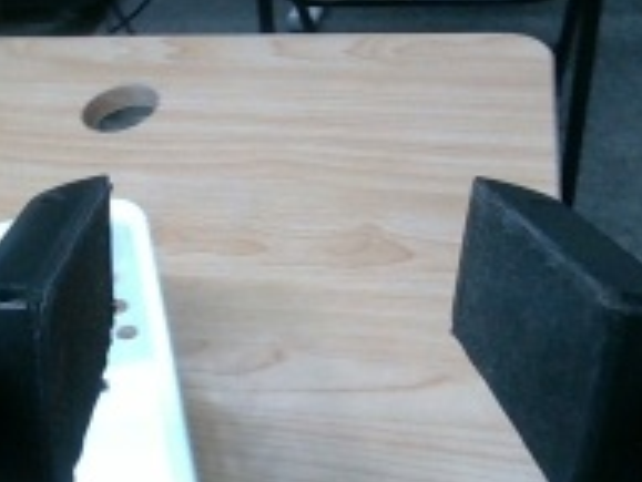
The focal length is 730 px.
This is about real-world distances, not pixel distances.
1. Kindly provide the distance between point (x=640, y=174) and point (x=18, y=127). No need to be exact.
I'd say 109 cm.
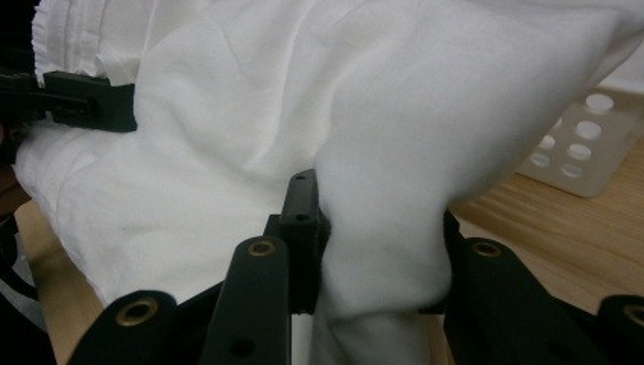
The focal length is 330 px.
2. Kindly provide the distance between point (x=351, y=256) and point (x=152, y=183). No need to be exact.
I'd say 10 cm.
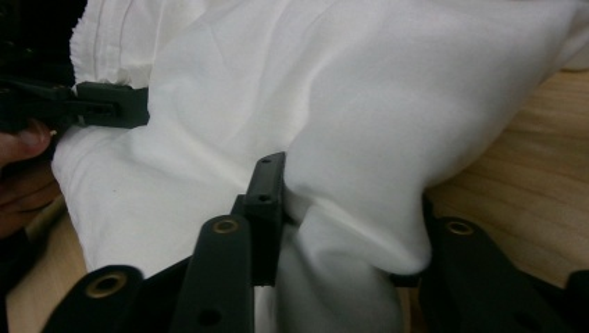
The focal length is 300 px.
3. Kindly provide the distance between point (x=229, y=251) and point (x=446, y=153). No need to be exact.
I'd say 5 cm.
